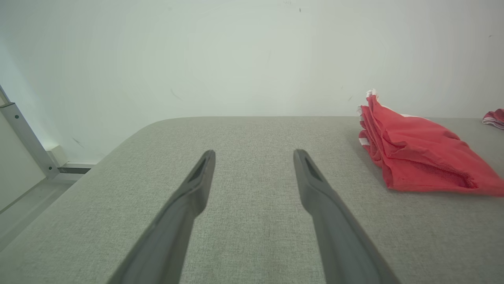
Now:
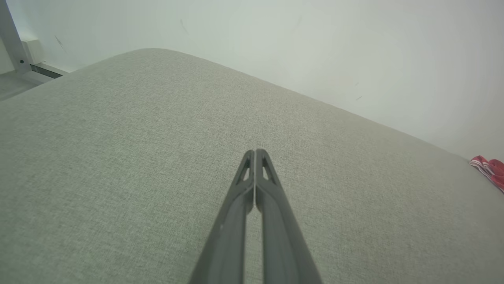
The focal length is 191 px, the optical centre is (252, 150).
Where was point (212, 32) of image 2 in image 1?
[198, 91]
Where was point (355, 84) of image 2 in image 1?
[340, 88]
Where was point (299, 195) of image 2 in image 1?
[309, 217]
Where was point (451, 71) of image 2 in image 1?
[425, 44]
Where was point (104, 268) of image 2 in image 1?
out of view
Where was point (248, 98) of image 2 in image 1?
[242, 140]
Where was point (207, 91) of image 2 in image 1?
[205, 147]
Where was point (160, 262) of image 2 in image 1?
out of view
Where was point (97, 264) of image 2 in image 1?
out of view
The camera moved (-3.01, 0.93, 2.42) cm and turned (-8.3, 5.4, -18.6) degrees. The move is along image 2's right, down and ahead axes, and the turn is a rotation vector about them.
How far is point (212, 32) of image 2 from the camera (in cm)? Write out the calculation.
Same point in image 1: (198, 91)
Lens distortion: small
With the camera's turn undone = (198, 91) rotated by (8.3, -5.4, 18.6) degrees = (203, 38)
Shift in x = 203 - 212 = -9 px, too small to triangulate
Depth: about 56.1 cm
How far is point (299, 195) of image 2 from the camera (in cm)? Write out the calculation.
Same point in image 1: (309, 217)
Lens distortion: small
With the camera's turn undone = (309, 217) rotated by (8.3, -5.4, 18.6) degrees = (270, 198)
Shift in x = 270 - 299 = -29 px
Pixels from centre = 270 - 252 = 18 px
Depth = (focal length * move right - pixels from centre * move ahead) / shift = (191 * (-3.01) - 18 * 2.42) / (-29) = (-574.91 - 43.56) / (-29) = -618.47 / (-29) = 21.3 cm
